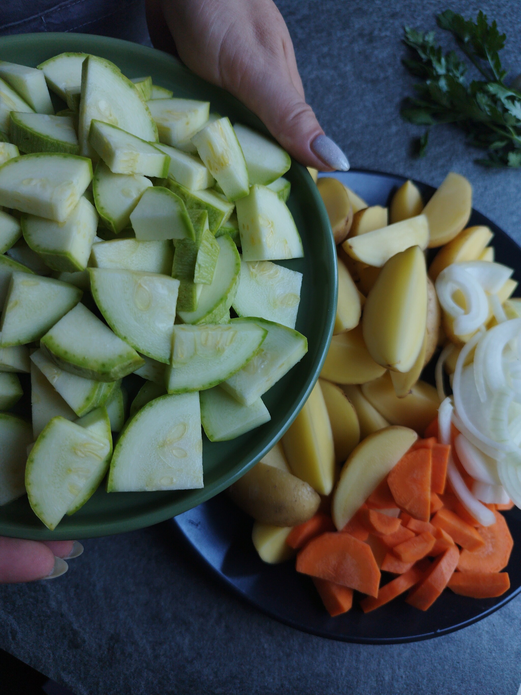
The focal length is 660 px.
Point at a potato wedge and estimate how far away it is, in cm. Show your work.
Location: (367, 469)
Opposite edges: (333, 520), (401, 427)
Apparent size = sqrt((401 - 333)**2 + (520 - 427)**2) = 115 px
Real size ~ 6.6 cm
Distance = focal length * real size / apparent size = 660 * 6.6 / 115 = 37.9 cm
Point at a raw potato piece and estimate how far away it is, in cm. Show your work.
Location: (311, 444)
Opposite edges: (315, 384), (317, 491)
Apparent size = sqrt((317 - 315)**2 + (491 - 384)**2) = 107 px
Real size ~ 6.0 cm
Distance = focal length * real size / apparent size = 660 * 6.0 / 107 = 37.0 cm
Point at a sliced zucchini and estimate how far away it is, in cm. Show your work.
Location: (62, 468)
Opposite edges: (39, 517), (81, 427)
Apparent size = sqrt((81 - 39)**2 + (517 - 427)**2) = 99 px
Real size ~ 3.9 cm
Distance = focal length * real size / apparent size = 660 * 3.9 / 99 = 26.0 cm
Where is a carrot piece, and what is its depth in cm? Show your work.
Location: (340, 562)
Opposite edges: (302, 548), (379, 575)
Apparent size = sqrt((379 - 302)**2 + (575 - 548)**2) = 82 px
Real size ~ 4.6 cm
Distance = focal length * real size / apparent size = 660 * 4.6 / 82 = 37.0 cm
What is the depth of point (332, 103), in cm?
50.8
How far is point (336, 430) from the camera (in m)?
0.392
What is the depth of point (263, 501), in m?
0.364
